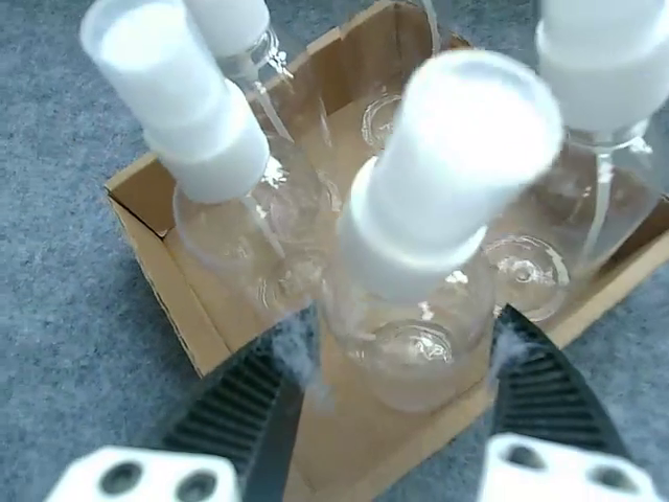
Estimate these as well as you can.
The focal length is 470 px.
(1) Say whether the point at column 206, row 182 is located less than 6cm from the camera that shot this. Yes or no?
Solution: no
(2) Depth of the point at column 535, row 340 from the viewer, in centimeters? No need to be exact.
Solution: 10cm or so.
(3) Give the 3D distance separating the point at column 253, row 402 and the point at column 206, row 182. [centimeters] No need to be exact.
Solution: 5cm
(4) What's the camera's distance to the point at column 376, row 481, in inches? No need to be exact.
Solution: The camera is 5in from the point at column 376, row 481.
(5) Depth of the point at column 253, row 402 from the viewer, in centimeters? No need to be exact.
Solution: Around 10cm.
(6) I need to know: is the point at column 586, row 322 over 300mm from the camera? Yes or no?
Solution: no
